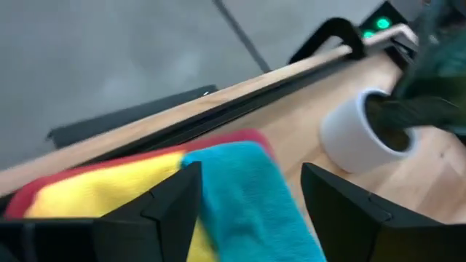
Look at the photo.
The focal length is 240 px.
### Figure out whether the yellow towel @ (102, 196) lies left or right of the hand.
left

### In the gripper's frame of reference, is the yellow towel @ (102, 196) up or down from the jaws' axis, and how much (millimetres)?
down 33

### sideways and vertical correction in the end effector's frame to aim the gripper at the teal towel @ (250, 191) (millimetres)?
right 2 / down 51

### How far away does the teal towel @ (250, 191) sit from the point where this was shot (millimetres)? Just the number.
186

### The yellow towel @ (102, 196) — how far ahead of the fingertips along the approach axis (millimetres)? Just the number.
30

